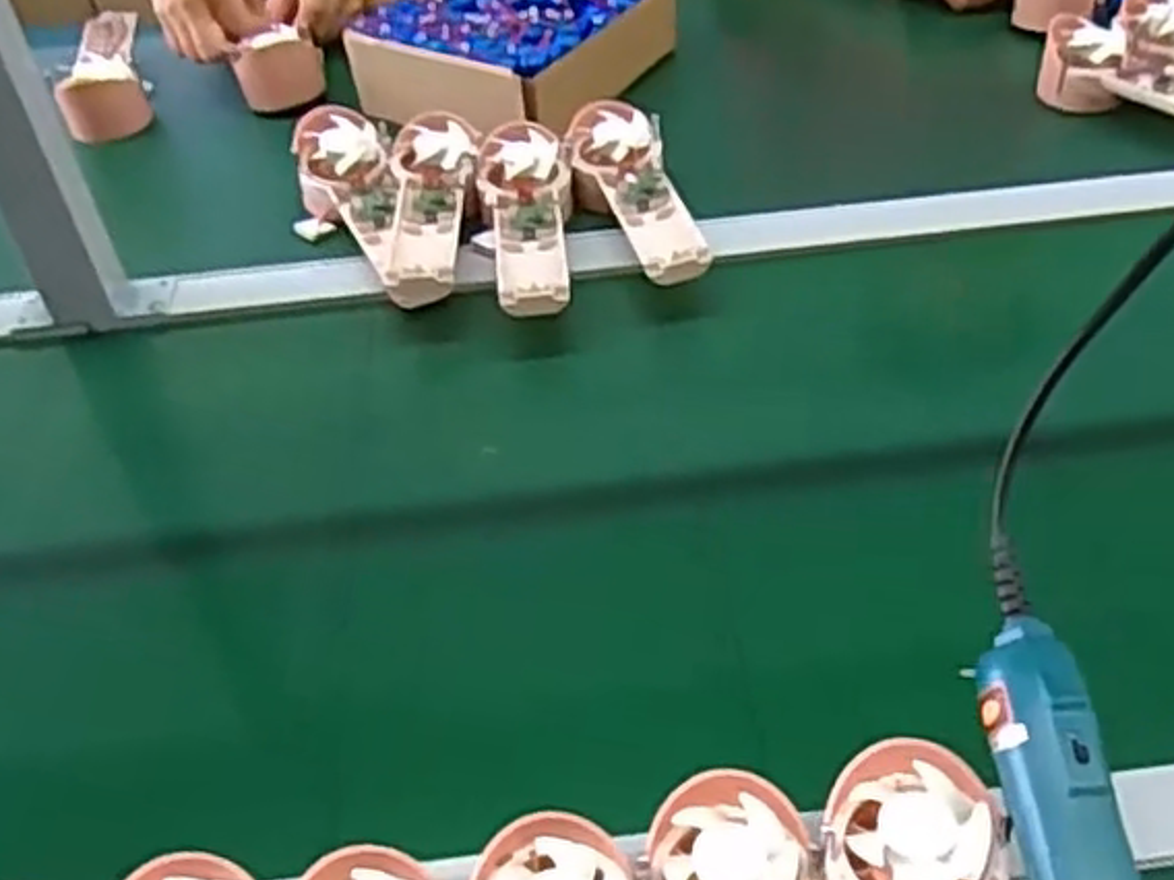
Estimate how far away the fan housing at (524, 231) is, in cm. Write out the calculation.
Opposite edges: (524, 120), (524, 317)
Real size ≈ 12.7 cm
Apparent size = 317 - 120 = 197 px
Focal length ≈ 1210 px
Distance = focal length * real size / apparent size = 1210 * 12.7 / 197 = 78.0 cm
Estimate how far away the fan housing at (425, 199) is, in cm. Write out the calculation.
Opposite edges: (438, 112), (426, 306)
Real size ≈ 12.9 cm
Apparent size = sqrt((438 - 426)^2 + (306 - 112)^2) = 194 px
Distance = focal length * real size / apparent size = 1210 * 12.9 / 194 = 80.5 cm
